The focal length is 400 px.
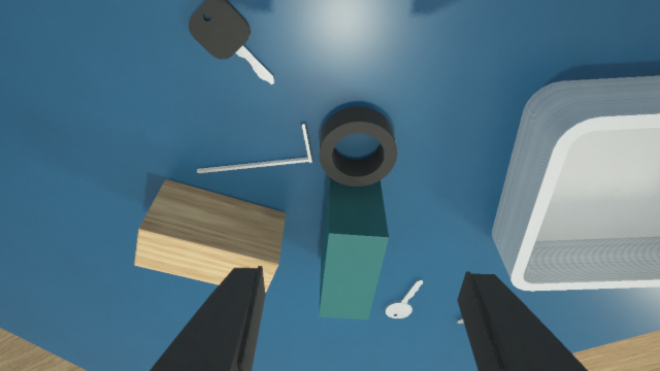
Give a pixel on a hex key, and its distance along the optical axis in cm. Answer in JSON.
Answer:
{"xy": [268, 163], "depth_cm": 26.9}

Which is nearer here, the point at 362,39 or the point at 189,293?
the point at 362,39

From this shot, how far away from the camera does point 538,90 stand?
23.9 cm

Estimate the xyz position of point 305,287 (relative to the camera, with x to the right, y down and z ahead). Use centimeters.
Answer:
(-2.1, 9.0, 35.5)

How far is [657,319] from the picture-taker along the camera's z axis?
1.254ft

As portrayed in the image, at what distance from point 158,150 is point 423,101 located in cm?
17.5

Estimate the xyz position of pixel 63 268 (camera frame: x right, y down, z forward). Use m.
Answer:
(-0.227, 0.071, 0.342)

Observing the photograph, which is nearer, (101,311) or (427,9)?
(427,9)

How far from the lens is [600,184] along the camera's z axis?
0.278 m

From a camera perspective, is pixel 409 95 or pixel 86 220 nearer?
pixel 409 95

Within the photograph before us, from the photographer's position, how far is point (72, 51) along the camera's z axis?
0.226 metres

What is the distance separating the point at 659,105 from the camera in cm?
20.6

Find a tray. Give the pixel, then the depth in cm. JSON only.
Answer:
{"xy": [590, 191], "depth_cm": 28.2}

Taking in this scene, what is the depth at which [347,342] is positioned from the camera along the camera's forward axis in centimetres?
41.1

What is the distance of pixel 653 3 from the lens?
208mm

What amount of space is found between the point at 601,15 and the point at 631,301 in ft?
0.918

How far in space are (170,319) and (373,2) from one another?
33.8 cm

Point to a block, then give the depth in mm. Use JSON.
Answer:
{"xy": [352, 249], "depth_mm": 243}

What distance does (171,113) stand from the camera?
25.0cm

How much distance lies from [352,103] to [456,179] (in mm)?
95
